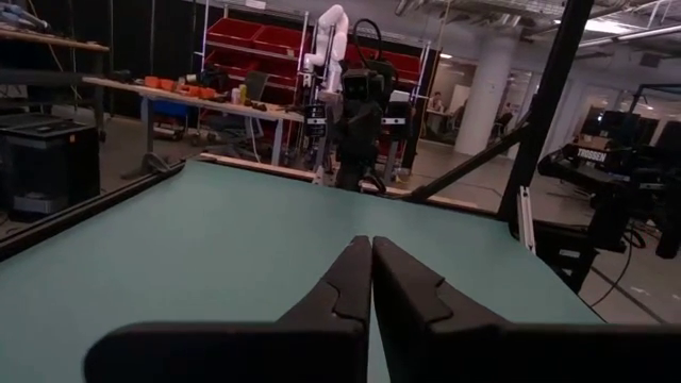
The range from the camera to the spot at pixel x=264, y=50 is 3.97 m.
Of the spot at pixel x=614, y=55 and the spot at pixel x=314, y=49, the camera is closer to the spot at pixel x=314, y=49.
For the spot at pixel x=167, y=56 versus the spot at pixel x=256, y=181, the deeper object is the spot at pixel x=167, y=56.
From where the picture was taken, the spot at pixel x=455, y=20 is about 4.89 m away.
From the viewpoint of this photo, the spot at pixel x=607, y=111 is 4.86 m away.
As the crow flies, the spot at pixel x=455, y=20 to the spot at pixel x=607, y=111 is 2.51 m.
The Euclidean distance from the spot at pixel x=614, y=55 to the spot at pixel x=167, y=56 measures 5.98 m.
